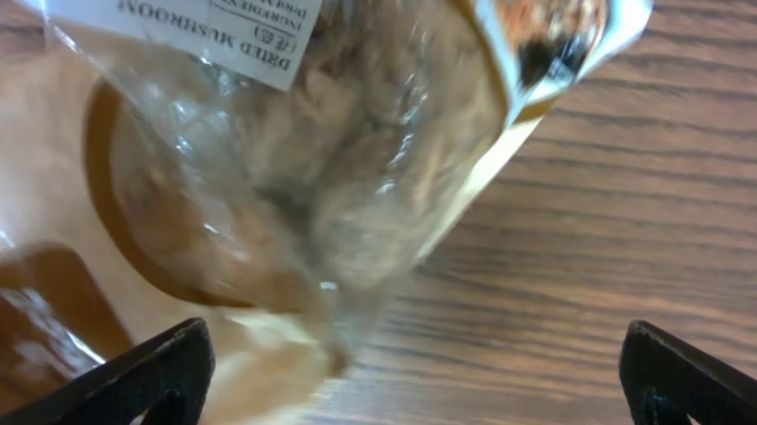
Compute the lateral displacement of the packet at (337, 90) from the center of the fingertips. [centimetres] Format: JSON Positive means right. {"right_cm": -2.3}
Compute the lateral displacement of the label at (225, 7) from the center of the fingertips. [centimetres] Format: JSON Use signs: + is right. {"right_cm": -5.1}
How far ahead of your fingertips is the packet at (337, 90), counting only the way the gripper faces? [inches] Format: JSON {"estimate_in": 2.1}
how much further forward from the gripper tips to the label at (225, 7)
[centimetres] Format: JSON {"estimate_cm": 5.0}
